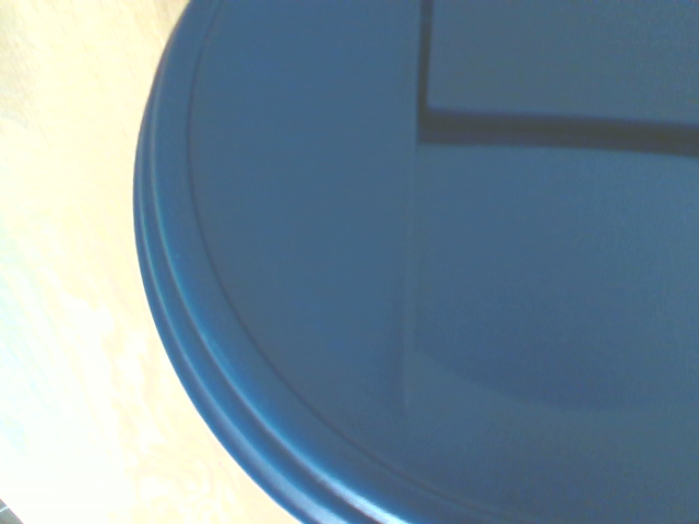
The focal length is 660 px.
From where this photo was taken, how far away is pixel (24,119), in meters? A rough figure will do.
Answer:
0.31 meters
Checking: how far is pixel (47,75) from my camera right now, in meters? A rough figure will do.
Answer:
0.30 meters
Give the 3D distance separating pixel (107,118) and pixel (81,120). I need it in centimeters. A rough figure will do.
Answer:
1 centimeter
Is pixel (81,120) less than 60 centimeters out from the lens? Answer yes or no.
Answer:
Yes
